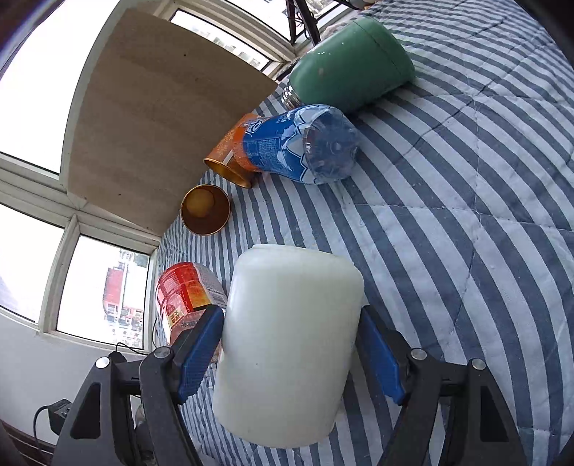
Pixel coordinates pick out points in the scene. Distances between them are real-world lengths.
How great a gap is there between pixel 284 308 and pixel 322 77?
0.589 feet

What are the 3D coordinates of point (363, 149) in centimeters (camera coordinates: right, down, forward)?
(6.5, -7.2, 17.5)

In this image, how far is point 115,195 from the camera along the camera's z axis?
1.668ft

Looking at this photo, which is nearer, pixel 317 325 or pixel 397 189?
pixel 317 325

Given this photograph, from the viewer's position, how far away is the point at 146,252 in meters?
0.724

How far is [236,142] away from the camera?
22.4cm

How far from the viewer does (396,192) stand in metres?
0.140

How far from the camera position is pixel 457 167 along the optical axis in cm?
10.8

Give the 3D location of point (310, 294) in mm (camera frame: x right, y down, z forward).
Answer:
(10, 27, 94)

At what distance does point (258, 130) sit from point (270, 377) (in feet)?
0.632

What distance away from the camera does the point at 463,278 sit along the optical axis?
0.090 metres

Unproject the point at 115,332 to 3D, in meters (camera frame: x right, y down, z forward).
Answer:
(-0.544, 0.302, 0.502)

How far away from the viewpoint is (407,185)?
0.135 meters

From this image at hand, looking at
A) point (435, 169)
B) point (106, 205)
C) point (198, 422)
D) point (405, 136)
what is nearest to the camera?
point (435, 169)

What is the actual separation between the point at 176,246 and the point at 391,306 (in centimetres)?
50.5

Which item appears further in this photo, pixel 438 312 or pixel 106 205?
pixel 106 205

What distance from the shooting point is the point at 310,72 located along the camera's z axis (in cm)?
16.0

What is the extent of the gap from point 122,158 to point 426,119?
2.016 feet

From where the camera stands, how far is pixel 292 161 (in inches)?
6.22

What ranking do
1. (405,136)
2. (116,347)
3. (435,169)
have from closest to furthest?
(435,169)
(405,136)
(116,347)

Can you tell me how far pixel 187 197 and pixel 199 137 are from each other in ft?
0.777

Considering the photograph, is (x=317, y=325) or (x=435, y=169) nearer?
(x=317, y=325)
